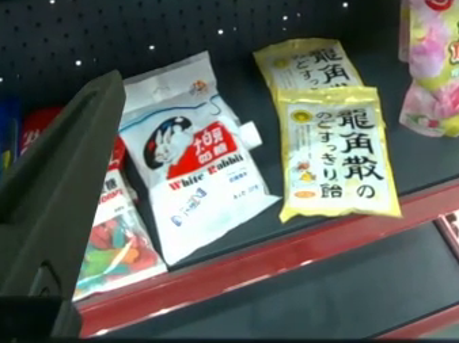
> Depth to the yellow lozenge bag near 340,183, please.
about 498 mm
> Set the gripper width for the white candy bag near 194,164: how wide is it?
about 122 mm
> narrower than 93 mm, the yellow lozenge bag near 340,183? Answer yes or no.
no
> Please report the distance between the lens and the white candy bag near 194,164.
about 496 mm
